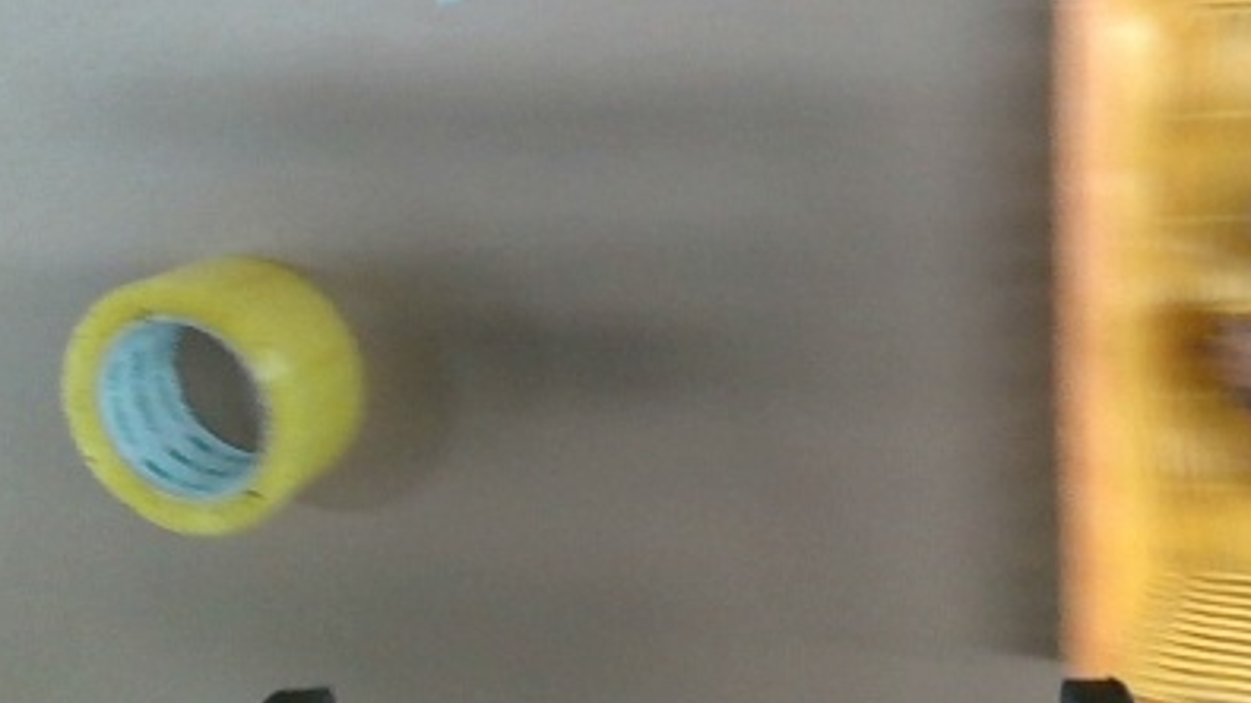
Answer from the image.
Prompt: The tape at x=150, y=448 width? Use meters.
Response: 0.122m

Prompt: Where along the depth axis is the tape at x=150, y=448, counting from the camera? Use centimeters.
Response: 52.8cm

